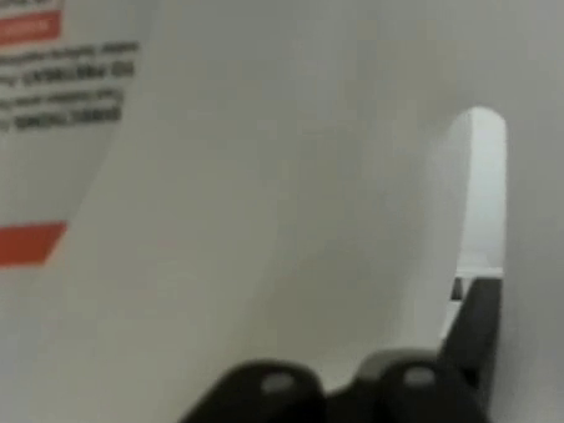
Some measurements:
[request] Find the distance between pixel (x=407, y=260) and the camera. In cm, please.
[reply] 15.2 centimeters
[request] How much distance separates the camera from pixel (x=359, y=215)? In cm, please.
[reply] 14.8 centimeters
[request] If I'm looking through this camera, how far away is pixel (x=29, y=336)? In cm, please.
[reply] 15.0 centimeters
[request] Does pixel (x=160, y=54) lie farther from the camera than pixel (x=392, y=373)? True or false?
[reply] true
